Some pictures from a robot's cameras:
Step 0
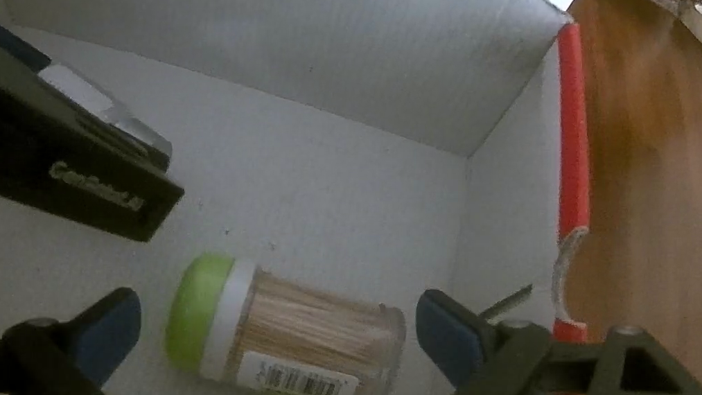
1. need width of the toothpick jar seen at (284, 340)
Around 4.0 cm, I'd say.
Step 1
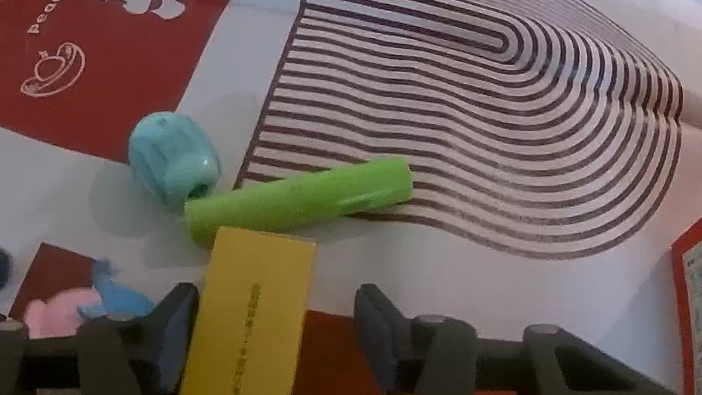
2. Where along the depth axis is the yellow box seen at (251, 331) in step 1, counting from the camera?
Roughly 14.1 cm from the viewpoint.
